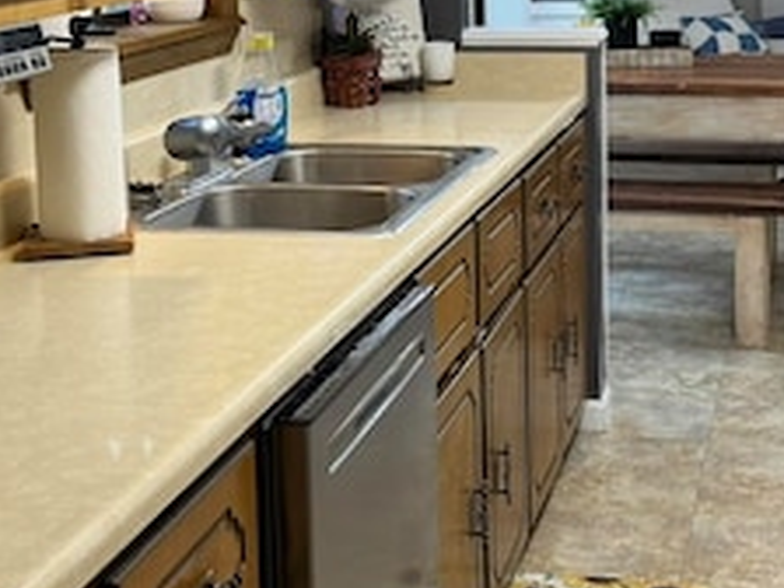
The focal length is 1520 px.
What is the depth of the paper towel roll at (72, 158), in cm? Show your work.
Opposite edges: (75, 48), (83, 247)
Real size ≈ 28.8 cm
Apparent size = √((83 - 75)² + (247 - 48)²) = 199 px
Depth = focal length × real size / apparent size = 1520 × 28.8 / 199 = 220.0 cm
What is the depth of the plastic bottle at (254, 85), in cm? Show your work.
Opposite edges: (258, 30), (258, 157)
Real size ≈ 24.9 cm
Apparent size = 157 - 30 = 127 px
Depth = focal length × real size / apparent size = 1520 × 24.9 / 127 = 298.0 cm
